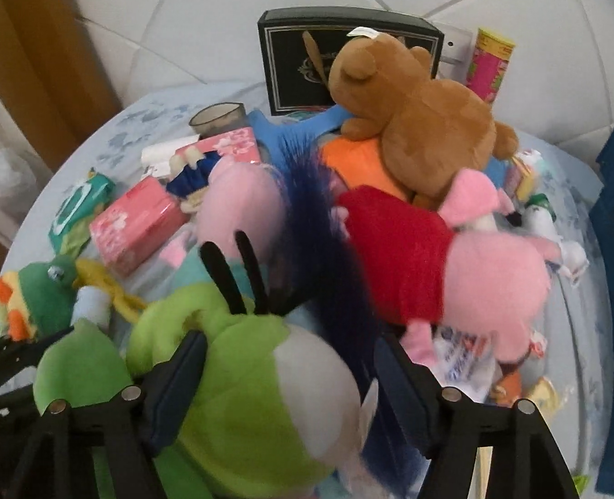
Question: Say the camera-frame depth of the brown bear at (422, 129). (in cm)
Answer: 20.6 centimeters

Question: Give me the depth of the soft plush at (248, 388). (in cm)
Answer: 9.9 centimeters

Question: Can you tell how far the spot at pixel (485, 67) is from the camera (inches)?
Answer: 12.6 inches

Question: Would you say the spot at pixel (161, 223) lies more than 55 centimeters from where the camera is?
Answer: No

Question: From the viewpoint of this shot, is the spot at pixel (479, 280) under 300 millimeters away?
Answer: Yes

